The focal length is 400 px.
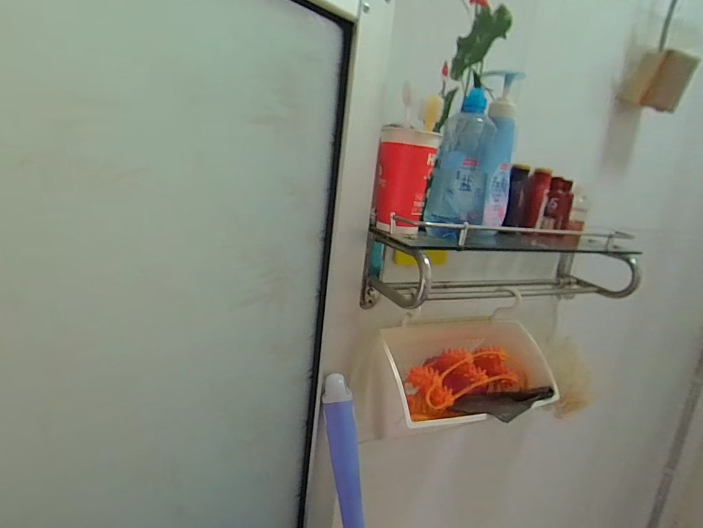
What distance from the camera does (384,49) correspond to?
1.534 feet

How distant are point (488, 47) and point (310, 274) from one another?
0.435 m

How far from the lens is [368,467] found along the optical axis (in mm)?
1549

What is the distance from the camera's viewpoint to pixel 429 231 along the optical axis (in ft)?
1.888

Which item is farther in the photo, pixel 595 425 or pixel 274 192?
pixel 595 425

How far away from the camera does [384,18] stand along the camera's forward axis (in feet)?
1.481

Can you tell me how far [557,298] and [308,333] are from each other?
531 mm

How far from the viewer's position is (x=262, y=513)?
528mm

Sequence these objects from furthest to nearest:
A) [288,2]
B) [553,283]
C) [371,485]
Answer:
[371,485] > [553,283] > [288,2]

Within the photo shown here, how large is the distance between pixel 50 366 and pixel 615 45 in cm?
99.5

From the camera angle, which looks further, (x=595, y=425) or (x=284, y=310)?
(x=595, y=425)

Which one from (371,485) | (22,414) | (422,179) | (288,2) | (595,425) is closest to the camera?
(22,414)

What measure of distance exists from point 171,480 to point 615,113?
0.955m

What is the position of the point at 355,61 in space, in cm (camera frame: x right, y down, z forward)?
(0.4, -22.1, 44.1)

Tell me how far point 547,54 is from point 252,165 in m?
0.921

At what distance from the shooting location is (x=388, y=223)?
21.40 inches

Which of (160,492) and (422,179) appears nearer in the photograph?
(160,492)

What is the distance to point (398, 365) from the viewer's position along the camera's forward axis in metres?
0.700

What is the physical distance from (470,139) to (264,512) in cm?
59.4

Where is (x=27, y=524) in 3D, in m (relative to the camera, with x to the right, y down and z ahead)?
(-0.261, 0.210, 0.325)

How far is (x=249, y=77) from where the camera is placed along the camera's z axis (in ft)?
1.249

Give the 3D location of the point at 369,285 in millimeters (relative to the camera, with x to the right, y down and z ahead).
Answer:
(27, 33, 616)

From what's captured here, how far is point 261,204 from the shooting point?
428 millimetres
